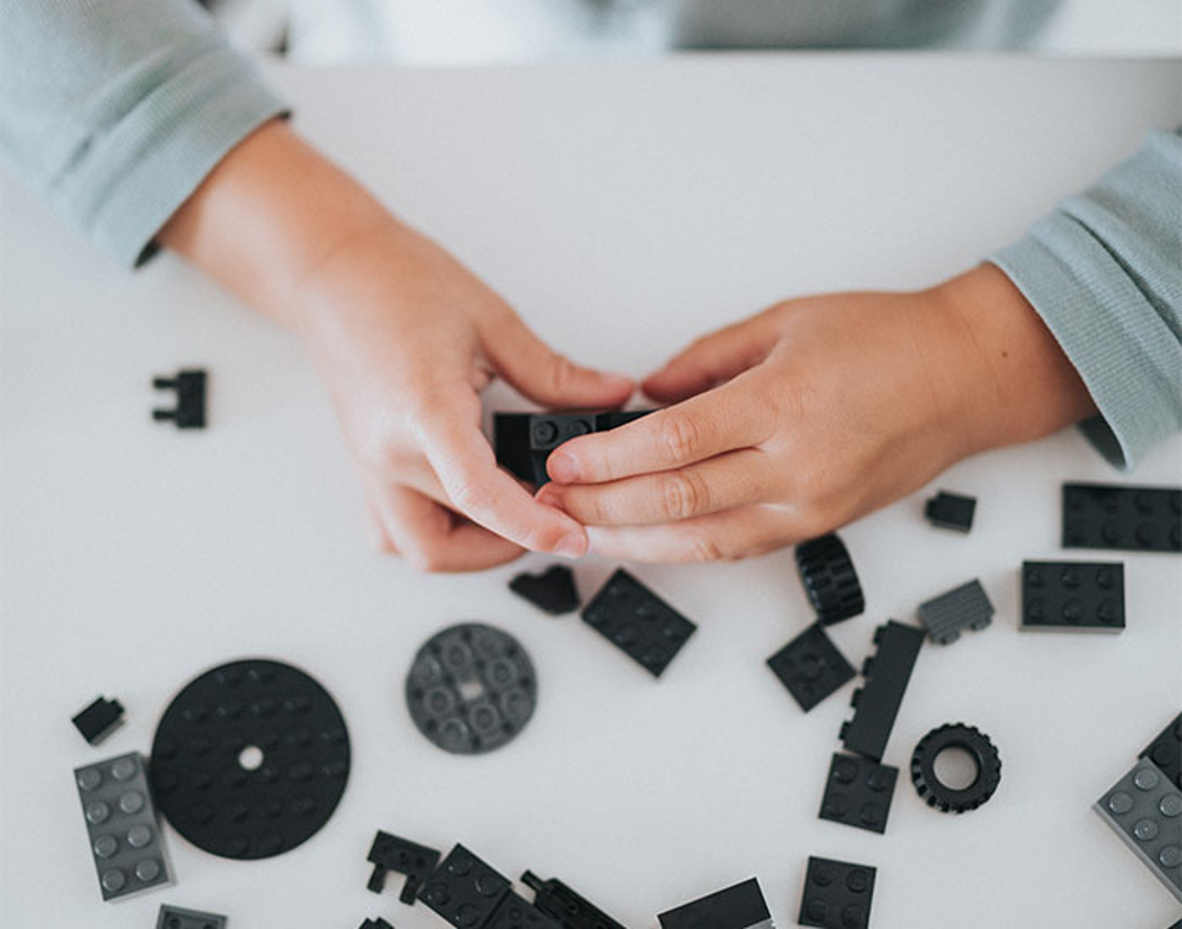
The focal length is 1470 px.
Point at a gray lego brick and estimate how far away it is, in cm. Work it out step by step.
Pixel: (122, 826)
Edge pixels: (107, 760), (137, 892)
Span in pixels = √((137 - 107)² + (892 - 760)²) = 135 px
True span ≈ 3.1 cm
Depth = focal length · true span / span in pixels = 1470 · 3.1 / 135 = 33.8 cm
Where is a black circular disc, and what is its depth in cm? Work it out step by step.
Pixel: (250, 759)
Edge pixels: (176, 830), (323, 688)
Span in pixels = √((323 - 176)² + (830 - 688)²) = 204 px
True span ≈ 4.8 cm
Depth = focal length · true span / span in pixels = 1470 · 4.8 / 204 = 34.6 cm
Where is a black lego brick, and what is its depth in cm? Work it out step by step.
Pixel: (882, 689)
Edge pixels: (860, 754), (904, 625)
Span in pixels = √((904 - 860)² + (754 - 625)²) = 136 px
True span ≈ 3.2 cm
Depth = focal length · true span / span in pixels = 1470 · 3.2 / 136 = 34.6 cm
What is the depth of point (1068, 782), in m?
0.34
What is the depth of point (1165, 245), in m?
0.35
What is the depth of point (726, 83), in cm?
41.1
